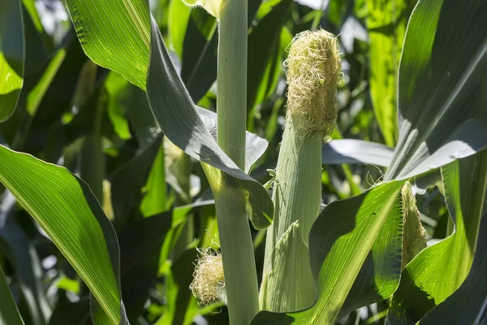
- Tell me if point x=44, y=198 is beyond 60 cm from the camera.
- yes
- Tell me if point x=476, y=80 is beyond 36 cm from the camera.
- yes
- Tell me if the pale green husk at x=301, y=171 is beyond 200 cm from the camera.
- no
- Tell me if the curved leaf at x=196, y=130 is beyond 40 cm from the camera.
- yes
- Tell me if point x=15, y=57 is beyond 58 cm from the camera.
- yes
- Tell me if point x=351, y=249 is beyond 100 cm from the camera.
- no
